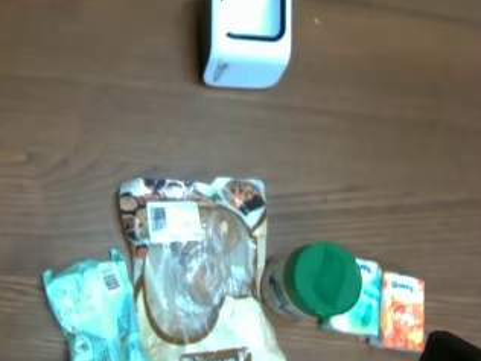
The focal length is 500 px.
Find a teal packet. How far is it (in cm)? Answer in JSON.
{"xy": [92, 290], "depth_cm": 44.8}
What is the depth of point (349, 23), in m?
0.64
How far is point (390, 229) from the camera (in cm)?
55.9
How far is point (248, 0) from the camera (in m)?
0.52
